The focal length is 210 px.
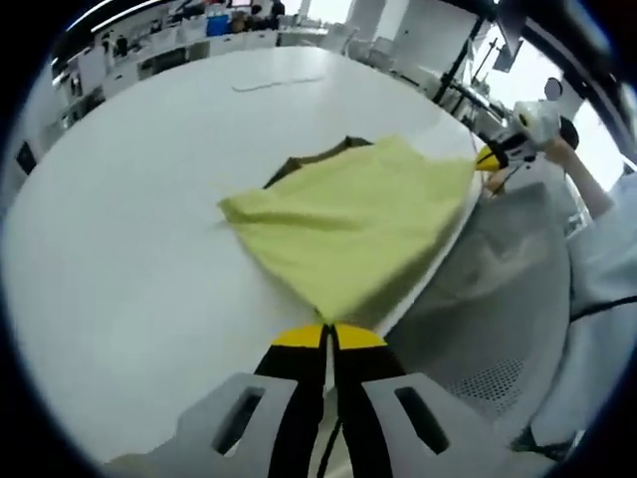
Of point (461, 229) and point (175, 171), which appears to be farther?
point (461, 229)

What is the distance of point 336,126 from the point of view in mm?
374

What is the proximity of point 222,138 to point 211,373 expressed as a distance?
0.338 meters

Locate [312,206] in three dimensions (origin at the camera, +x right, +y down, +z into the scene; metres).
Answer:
(-0.020, -0.036, 0.253)

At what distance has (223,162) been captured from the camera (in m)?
0.270

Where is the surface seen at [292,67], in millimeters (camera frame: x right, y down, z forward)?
(-131, -605, 570)

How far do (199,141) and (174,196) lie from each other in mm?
124

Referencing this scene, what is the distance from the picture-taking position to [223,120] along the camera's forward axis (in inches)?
12.83

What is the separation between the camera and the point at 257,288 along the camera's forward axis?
0.644ft

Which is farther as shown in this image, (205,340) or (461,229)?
(461,229)

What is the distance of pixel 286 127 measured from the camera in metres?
0.341

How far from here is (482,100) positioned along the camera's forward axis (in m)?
0.612

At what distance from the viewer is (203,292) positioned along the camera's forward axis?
0.180m

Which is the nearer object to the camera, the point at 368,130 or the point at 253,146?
the point at 253,146

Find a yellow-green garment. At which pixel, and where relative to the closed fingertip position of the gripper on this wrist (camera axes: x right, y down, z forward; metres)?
(348,224), offset (0.027, -0.064, 0.127)

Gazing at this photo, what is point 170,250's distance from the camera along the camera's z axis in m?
0.190

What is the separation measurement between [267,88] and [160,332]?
560 millimetres

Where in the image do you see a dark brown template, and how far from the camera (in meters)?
[308, 160], 0.302 meters

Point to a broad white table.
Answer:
(129, 219)

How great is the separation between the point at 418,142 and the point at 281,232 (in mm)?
385
